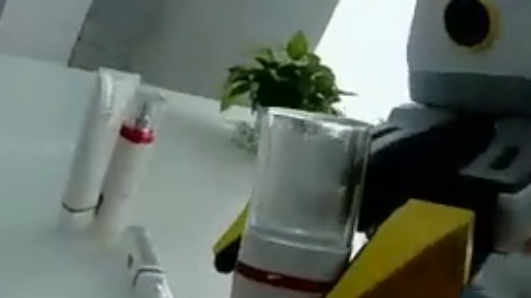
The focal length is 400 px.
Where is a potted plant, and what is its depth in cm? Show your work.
Pixel: (287, 79)
Endpoints: (230, 69), (335, 75)
Size in pixels = sqrt((335 - 230)^2 + (75 - 69)^2) = 105 px
Physical size: about 32.5 cm
Depth = focal length * physical size / size in pixels = 400 * 32.5 / 105 = 123.8 cm
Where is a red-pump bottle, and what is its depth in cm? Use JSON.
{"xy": [130, 167], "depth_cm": 42.5}
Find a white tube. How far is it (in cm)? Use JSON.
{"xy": [94, 149], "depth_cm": 37.5}
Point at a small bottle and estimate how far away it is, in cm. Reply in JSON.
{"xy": [148, 268], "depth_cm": 36.7}
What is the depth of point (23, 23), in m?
2.26
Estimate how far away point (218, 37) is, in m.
2.89
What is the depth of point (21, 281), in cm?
29.7
